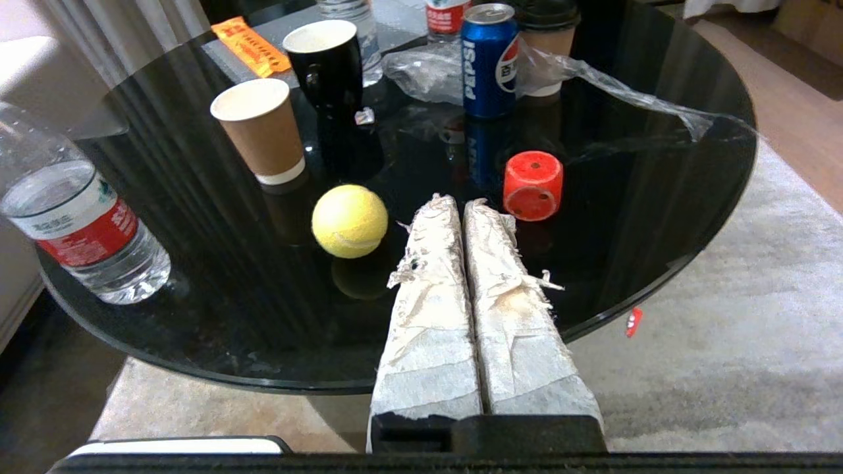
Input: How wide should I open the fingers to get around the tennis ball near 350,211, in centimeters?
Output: I'd say 6.2 centimeters.
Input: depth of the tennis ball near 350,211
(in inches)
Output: It's 13.8 inches away.
